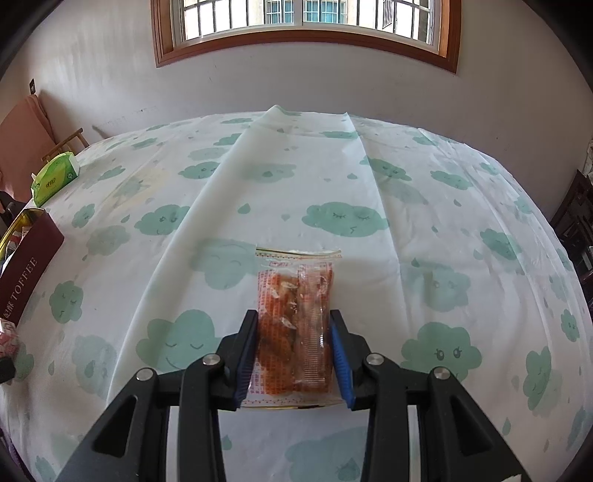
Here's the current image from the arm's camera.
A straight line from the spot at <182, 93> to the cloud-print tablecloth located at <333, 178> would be 1231 mm long.
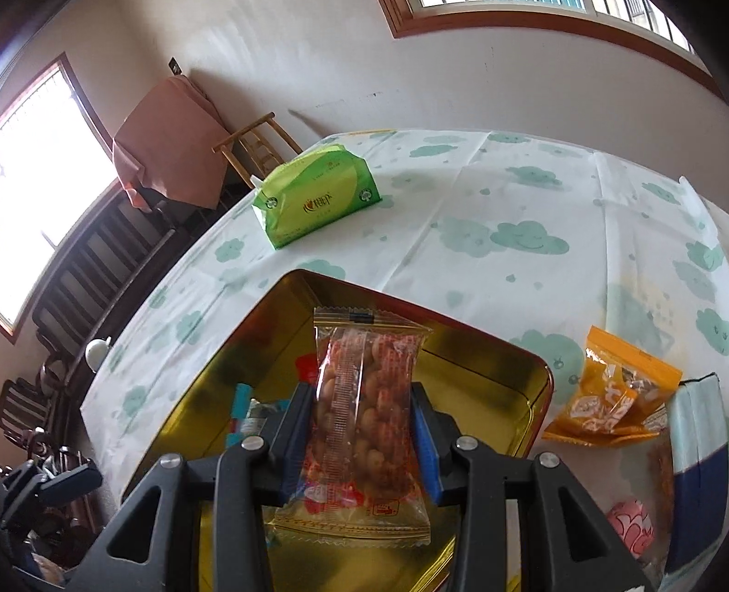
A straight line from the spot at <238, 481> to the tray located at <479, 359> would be 124 mm long.
